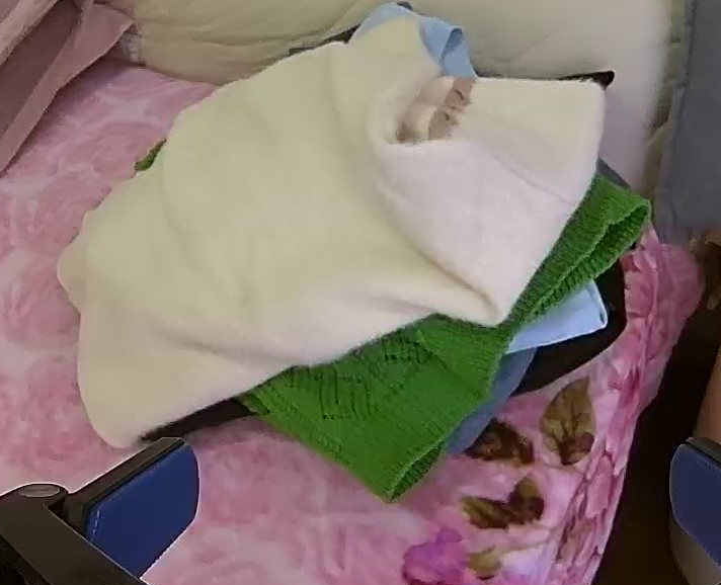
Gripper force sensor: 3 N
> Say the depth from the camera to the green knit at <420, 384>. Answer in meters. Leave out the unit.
0.513
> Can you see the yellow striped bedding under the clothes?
The bedding is pink and floral, not yellow striped.
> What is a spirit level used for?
A spirit level is used to check whether a surface is perfectly horizontal or vertical.
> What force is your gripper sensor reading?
It reads 3 N.
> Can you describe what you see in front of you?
I see a pile of clothes on pink floral bedding, with a fuzzy white garment on top and a green knitted one beneath it. Some light blue and black fabric shows underneath. My gripper's dark blue pads are visible at the bottom corners.
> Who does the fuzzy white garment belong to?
I can't tell who owns it just from looking at it.
